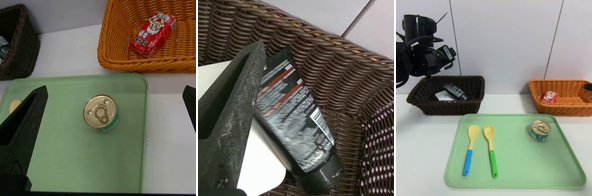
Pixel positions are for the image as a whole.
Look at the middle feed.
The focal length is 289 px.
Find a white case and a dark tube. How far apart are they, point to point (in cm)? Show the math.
White case: pixel (258, 164), depth ≈ 24.8 cm
Dark tube: pixel (296, 120), depth ≈ 26.8 cm
Difference in the image plane ≈ 4.6 cm
Depth difference = 26.8 − 24.8 = 2.0 cm
Distance = √(difference in the image plane² + depth difference²) = √(4.6² + 2.0²) = 5.0 cm
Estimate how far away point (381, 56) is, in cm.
29.6
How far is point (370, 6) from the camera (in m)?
0.248
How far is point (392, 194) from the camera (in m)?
0.278
